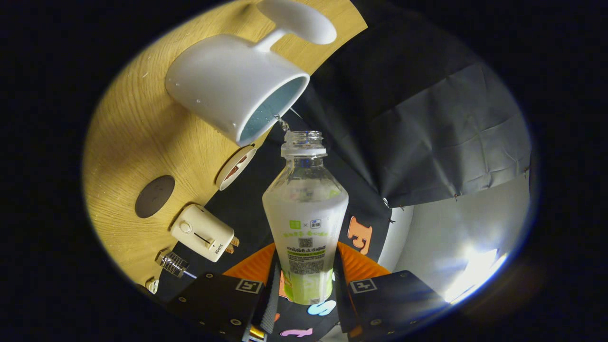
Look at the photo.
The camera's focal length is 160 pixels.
> Please give distance of the surface at <345, 280> from the surface at <297, 155>.
9.5 centimeters.
> Along the viewing direction, how far away is the surface at <297, 155>?
9.1 centimeters.
> Range to the surface at <300, 171>?
9.3 centimeters.
> Distance between the surface at <351, 283> and the surface at <290, 230> please
5.2 centimeters.
